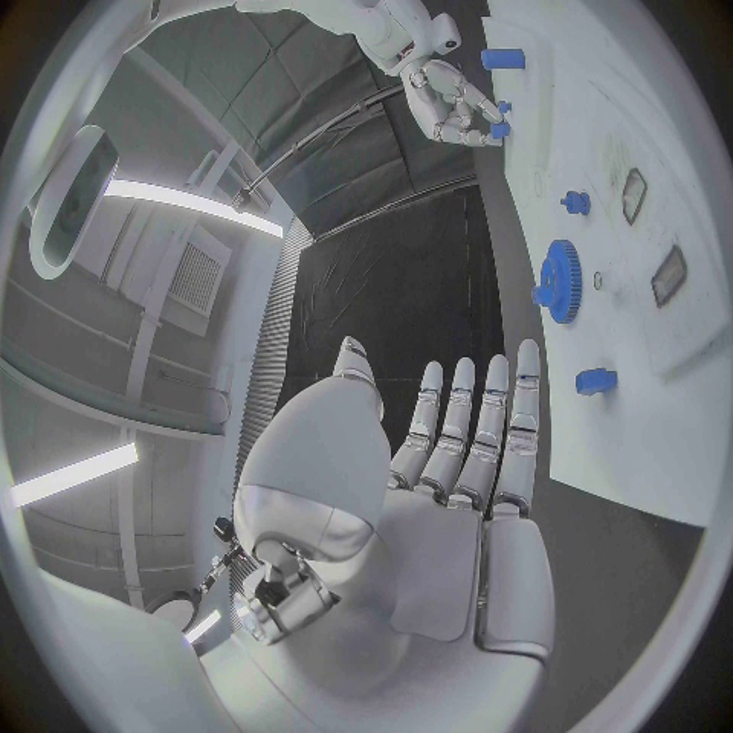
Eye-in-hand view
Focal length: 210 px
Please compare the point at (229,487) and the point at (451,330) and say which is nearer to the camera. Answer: The point at (451,330)
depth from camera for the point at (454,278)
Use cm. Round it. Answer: 82 cm
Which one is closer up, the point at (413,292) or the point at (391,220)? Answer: The point at (413,292)
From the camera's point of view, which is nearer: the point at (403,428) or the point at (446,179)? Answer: The point at (403,428)
